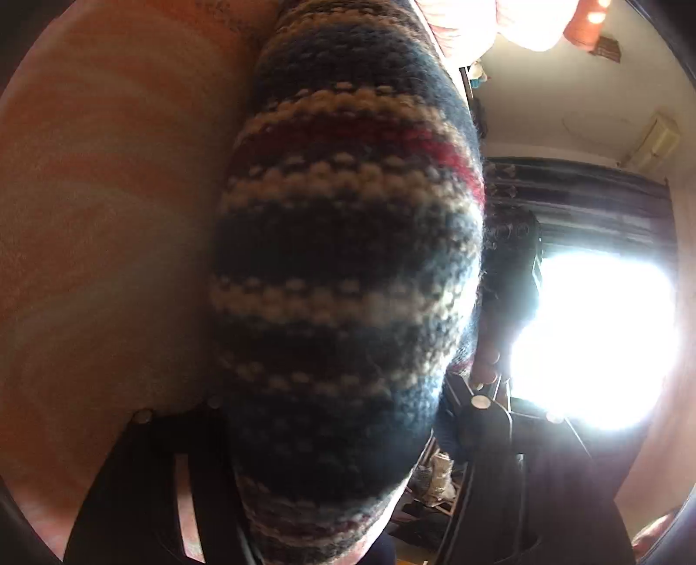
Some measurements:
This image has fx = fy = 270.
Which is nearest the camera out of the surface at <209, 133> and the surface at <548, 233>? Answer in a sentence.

Between the surface at <548, 233> and the surface at <209, 133>, the nearer to the camera turns out to be the surface at <209, 133>.

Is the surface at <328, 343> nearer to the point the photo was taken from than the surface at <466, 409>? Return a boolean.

true

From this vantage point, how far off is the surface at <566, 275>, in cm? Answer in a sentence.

The estimated depth of the surface at <566, 275> from the camera is 177.5 cm.

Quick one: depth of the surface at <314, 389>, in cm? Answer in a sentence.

Along the camera's viewing axis, the surface at <314, 389> is 5.4 cm out.

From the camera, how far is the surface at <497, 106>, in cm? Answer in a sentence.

The camera sees the surface at <497, 106> at a depth of 155.7 cm.

